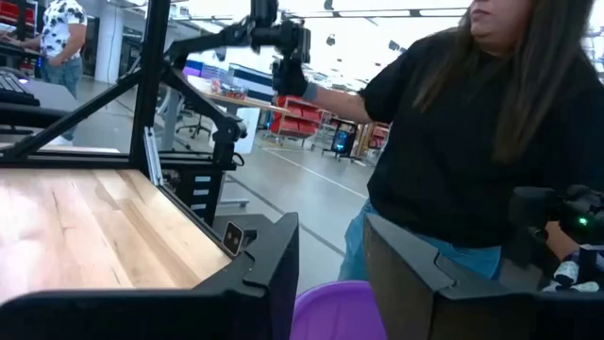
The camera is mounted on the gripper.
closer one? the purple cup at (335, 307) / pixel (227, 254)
The purple cup at (335, 307)
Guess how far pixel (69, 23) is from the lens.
309.3 cm
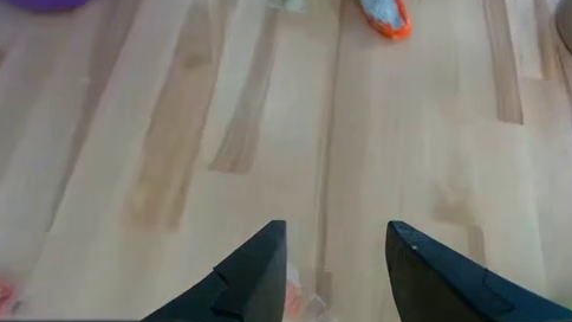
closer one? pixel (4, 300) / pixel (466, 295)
Pixel (466, 295)
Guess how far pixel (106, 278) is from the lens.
25.6 cm
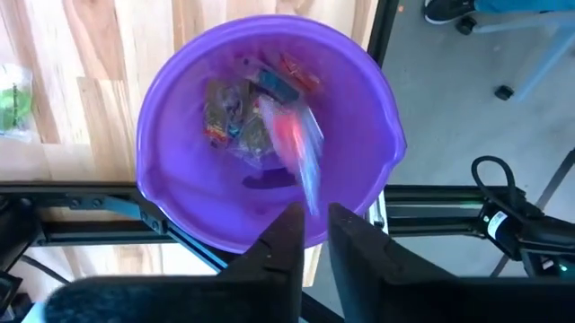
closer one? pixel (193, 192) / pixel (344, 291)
Pixel (344, 291)
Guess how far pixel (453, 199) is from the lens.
39.1 cm
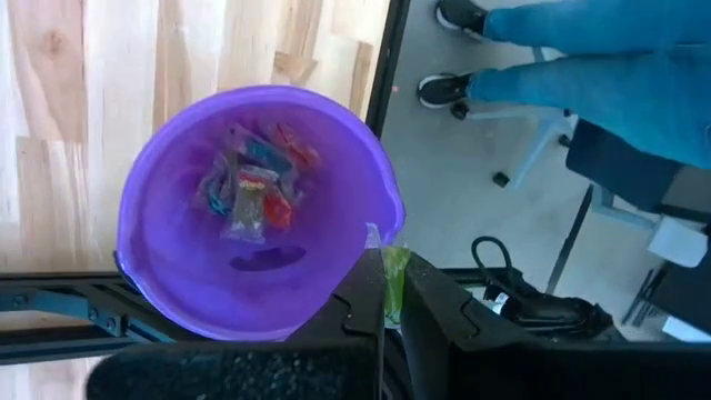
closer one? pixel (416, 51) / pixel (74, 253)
Pixel (74, 253)
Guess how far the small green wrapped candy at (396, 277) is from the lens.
9.0 cm
